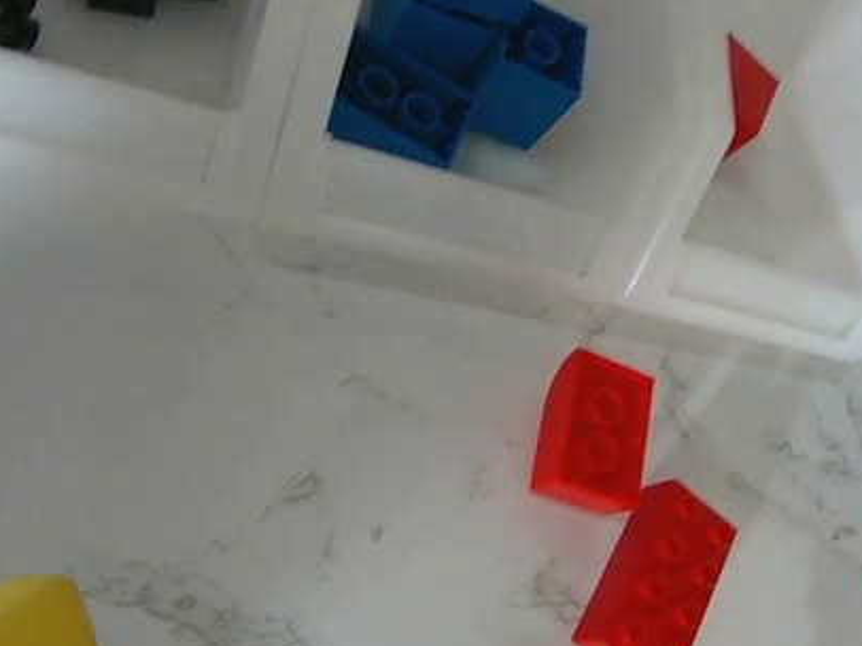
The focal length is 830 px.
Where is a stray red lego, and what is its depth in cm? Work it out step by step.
Pixel: (652, 598)
Edge pixels: (610, 562), (706, 608)
Apparent size = √((706 − 610)² + (608 − 562)²) = 106 px
Actual size ≈ 3.4 cm
Distance = focal length × actual size / apparent size = 830 × 3.4 / 106 = 26.6 cm
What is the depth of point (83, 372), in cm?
22.8
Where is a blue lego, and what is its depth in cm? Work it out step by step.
Pixel: (533, 81)
Edge pixels: (500, 139), (568, 19)
Apparent size = √((568 − 500)² + (139 − 19)²) = 138 px
Actual size ≈ 4.7 cm
Distance = focal length × actual size / apparent size = 830 × 4.7 / 138 = 28.3 cm
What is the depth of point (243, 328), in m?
0.253
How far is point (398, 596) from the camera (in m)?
0.251
